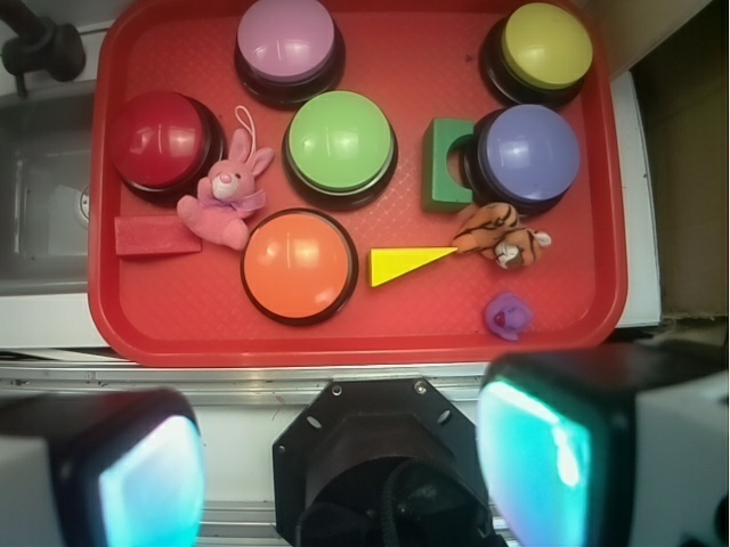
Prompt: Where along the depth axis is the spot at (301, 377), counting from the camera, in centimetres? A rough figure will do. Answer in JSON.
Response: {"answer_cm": 28}

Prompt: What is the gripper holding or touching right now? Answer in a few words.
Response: Nothing

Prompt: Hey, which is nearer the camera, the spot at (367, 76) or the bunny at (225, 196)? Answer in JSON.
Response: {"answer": "bunny at (225, 196)"}

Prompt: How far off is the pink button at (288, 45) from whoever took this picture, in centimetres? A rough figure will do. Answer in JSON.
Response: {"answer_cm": 25}

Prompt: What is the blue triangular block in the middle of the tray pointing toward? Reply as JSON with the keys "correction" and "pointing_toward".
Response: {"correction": "The triangular block is yellow, not blue.", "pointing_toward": "the tiger plush"}

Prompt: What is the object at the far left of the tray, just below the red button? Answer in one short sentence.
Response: It is a reddish-pink rectangular block.

